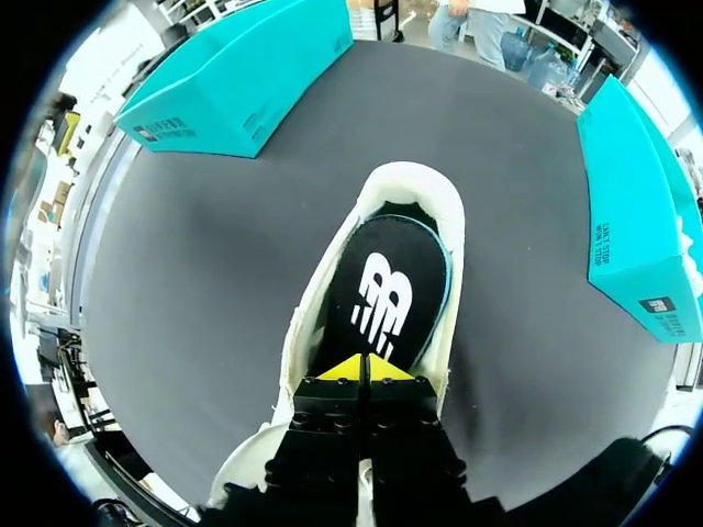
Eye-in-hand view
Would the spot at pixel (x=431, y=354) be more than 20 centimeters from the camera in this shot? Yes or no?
no
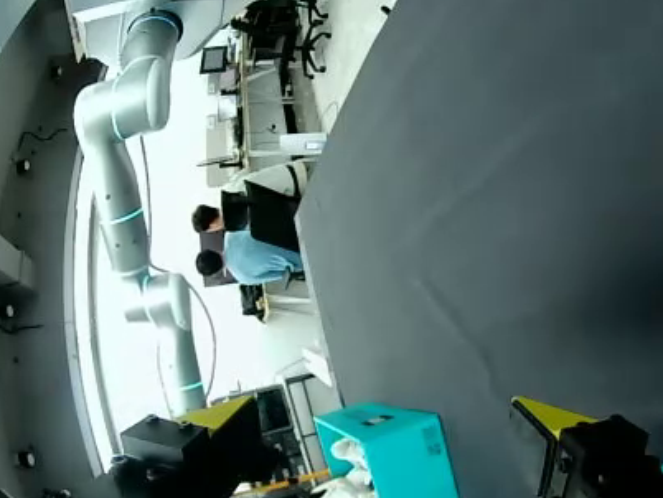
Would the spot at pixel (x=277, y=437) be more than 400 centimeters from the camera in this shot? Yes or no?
no
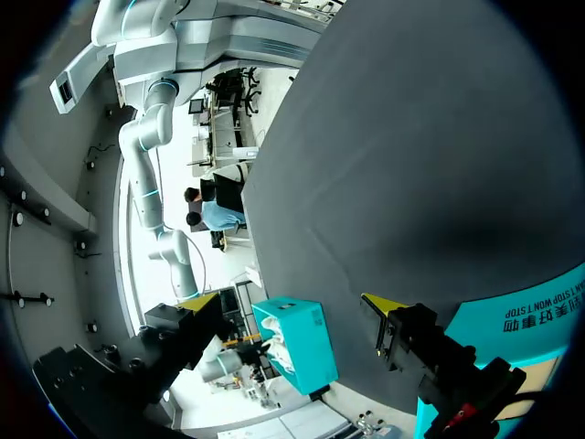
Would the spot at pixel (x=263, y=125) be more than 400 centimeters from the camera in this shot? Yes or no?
no
